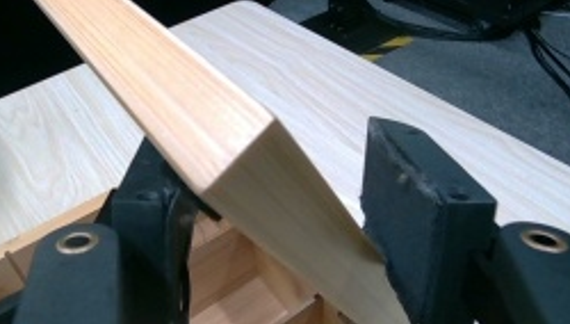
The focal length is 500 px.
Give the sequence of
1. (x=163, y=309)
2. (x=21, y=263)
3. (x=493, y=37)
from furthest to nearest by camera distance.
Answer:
(x=493, y=37)
(x=21, y=263)
(x=163, y=309)

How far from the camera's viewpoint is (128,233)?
7.2cm

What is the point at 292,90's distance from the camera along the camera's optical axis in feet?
1.759

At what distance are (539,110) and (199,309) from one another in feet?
4.361

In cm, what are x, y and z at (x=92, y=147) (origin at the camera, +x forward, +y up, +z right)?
(48.4, 1.5, -19.5)

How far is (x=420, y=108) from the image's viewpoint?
1.651 ft

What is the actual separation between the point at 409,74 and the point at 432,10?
0.356m

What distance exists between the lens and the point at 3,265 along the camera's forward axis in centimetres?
30.0

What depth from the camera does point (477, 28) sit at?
5.585ft

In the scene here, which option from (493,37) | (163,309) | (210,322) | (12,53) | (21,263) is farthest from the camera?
(493,37)

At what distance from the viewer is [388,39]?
66.47 inches

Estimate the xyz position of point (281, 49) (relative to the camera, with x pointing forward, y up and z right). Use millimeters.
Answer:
(599, 138, -5)

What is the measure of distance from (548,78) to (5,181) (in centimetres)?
150.9

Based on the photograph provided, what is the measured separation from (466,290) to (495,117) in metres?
1.439

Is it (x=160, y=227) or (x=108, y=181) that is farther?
(x=108, y=181)

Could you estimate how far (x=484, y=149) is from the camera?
456 millimetres

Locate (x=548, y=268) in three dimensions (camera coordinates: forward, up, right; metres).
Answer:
(0.067, -0.013, 0.033)

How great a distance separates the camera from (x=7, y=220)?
16.57 inches

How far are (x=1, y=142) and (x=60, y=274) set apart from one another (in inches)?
20.22

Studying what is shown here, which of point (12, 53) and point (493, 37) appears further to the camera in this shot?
point (493, 37)

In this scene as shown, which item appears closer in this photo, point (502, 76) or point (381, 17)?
point (502, 76)

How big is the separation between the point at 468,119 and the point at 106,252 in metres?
0.469

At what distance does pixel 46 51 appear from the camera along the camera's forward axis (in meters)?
1.036
